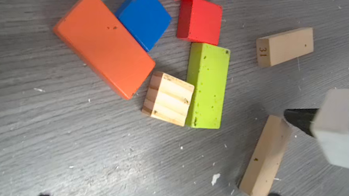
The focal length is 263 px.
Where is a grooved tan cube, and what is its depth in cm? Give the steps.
Pixel: (168, 99)
Endpoints: (146, 91), (190, 104)
Apparent size = √((190 - 146)² + (104 - 91)²) = 46 px
Actual size ≈ 3.3 cm
Distance from the camera = focal length · actual size / apparent size = 263 · 3.3 / 46 = 18.9 cm
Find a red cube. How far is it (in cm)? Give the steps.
Pixel: (199, 21)
Endpoints: (179, 17), (221, 23)
Apparent size = √((221 - 179)² + (23 - 17)²) = 42 px
Actual size ≈ 3.4 cm
Distance from the camera = focal length · actual size / apparent size = 263 · 3.4 / 42 = 21.3 cm
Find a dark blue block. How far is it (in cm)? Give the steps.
Pixel: (144, 16)
Endpoints: (129, 31), (161, 4)
Apparent size = √((161 - 129)² + (31 - 4)²) = 42 px
Actual size ≈ 2.9 cm
Distance from the camera = focal length · actual size / apparent size = 263 · 2.9 / 42 = 18.2 cm
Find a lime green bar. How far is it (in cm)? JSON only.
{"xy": [207, 83], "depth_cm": 20.2}
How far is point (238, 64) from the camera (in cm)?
23.9
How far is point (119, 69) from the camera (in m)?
0.162
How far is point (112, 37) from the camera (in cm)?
15.9
